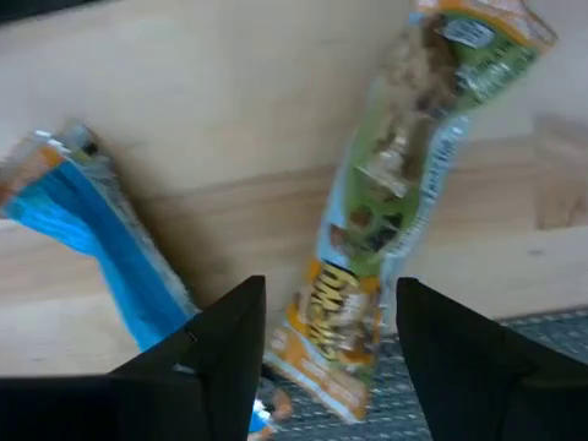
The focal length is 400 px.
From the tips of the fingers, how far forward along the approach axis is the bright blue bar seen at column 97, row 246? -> 0.013 metres
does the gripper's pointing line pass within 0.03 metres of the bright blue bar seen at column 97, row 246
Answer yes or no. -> no
